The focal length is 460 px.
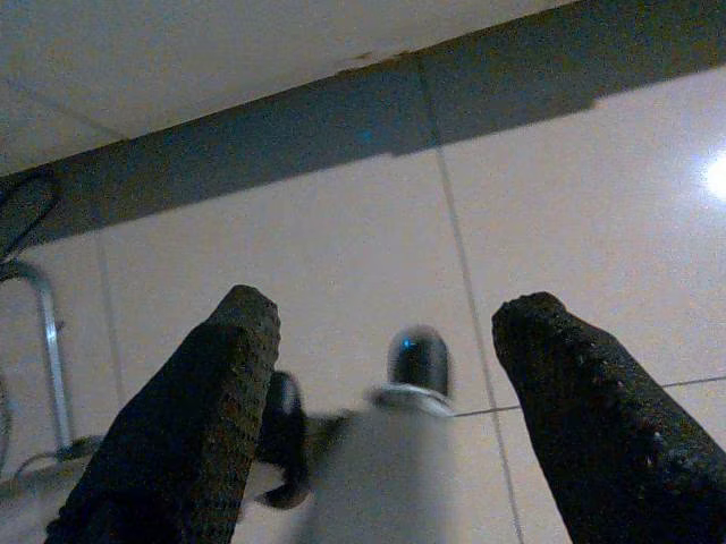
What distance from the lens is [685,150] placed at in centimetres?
55.1

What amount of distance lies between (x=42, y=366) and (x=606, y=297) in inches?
33.69

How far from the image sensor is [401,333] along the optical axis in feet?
2.02

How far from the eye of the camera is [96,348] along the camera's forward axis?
72.1cm

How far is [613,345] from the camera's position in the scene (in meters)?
0.07

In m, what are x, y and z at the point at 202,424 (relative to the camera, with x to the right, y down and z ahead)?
(-0.022, 0.022, 0.062)

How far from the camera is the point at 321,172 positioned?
0.65 metres

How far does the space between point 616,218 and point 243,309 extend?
0.59 metres

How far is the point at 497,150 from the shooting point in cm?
60.0

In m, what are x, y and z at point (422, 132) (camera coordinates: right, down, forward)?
(0.084, -0.186, 0.622)

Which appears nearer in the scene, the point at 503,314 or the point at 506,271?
the point at 503,314

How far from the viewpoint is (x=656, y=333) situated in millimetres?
549

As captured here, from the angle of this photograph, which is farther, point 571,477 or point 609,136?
point 609,136

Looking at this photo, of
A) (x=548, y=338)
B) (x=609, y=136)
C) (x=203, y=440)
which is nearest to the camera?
(x=203, y=440)

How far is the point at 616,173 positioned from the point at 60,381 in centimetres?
86.7

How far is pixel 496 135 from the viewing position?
60.1 cm

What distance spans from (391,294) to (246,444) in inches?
21.59

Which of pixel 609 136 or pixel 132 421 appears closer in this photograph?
pixel 132 421

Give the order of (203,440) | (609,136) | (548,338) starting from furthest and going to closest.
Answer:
1. (609,136)
2. (548,338)
3. (203,440)

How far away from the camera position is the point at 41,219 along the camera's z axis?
0.77m

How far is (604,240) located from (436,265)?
0.21 m

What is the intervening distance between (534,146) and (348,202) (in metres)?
0.26

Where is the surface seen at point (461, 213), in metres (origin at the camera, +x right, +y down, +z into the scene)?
(0.134, -0.072, 0.608)
